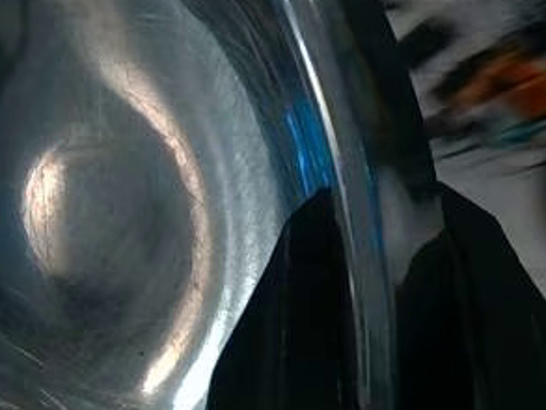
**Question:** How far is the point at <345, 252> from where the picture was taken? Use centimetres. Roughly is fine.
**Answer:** ~8 cm

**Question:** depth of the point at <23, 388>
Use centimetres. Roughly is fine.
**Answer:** ~14 cm

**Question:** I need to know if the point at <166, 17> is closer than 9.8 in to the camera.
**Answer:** yep

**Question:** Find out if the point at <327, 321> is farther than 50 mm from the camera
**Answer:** yep

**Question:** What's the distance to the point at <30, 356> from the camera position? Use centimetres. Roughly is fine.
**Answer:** ~14 cm

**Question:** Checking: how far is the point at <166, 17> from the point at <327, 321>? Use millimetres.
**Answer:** ~67 mm

